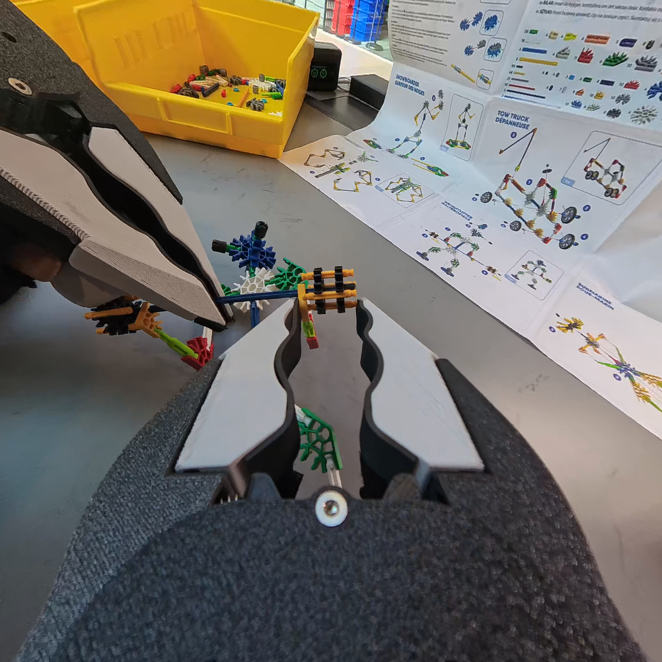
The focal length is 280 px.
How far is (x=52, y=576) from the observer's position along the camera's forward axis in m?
0.128

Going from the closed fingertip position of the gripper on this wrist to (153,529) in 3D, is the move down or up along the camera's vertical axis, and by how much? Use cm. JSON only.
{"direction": "down", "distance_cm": 5.2}

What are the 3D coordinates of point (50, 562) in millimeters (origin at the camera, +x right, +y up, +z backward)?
(-132, -109, -130)

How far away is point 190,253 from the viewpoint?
0.138m

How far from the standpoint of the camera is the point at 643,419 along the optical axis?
8.84 inches

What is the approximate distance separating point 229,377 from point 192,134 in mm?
393

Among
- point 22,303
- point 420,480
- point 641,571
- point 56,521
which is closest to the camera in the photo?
point 420,480

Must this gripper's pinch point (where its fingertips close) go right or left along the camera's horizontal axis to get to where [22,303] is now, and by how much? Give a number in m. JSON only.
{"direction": "left", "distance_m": 0.224}

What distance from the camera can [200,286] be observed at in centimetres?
13.3

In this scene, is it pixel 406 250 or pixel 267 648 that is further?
pixel 406 250

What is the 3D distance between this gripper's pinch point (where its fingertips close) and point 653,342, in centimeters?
34.2

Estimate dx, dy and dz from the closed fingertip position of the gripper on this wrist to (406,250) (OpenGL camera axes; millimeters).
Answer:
(83, 73, -151)

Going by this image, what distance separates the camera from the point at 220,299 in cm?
14.6

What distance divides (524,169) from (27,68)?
1.438ft

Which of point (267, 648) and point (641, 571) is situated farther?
point (641, 571)

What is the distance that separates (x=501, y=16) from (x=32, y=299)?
0.502m

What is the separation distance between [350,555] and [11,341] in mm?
259

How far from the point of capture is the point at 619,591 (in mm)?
157

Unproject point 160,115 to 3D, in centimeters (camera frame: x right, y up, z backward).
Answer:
(-19.8, 25.1, -32.3)

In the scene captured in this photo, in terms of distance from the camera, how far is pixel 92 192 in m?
0.110

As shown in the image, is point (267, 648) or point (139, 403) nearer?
point (267, 648)

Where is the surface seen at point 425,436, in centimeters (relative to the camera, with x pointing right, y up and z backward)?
(2.4, -2.6, -6.9)

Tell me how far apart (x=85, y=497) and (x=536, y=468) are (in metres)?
0.202

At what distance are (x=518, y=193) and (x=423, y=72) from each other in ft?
0.697

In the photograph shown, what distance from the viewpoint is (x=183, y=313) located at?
0.133 meters

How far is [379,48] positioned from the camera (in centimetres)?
373.1

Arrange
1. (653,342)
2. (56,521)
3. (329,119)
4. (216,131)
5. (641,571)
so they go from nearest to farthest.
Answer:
(56,521) < (641,571) < (653,342) < (216,131) < (329,119)
